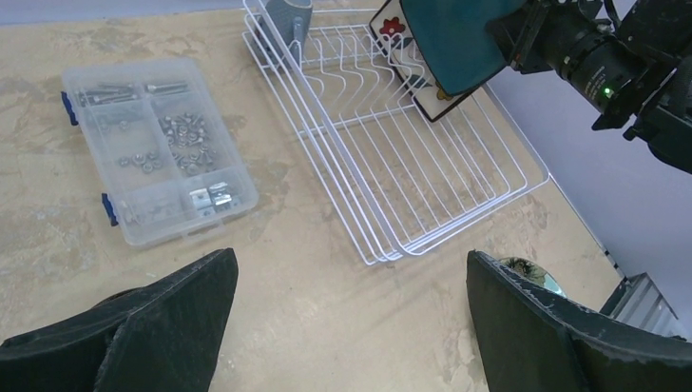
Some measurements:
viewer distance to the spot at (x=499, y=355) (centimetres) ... 10.8
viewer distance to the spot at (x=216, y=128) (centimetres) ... 48.3
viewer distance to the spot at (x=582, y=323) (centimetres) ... 7.9
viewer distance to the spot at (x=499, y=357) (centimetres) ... 10.8
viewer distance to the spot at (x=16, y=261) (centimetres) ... 38.1
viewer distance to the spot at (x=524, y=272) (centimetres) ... 61.4
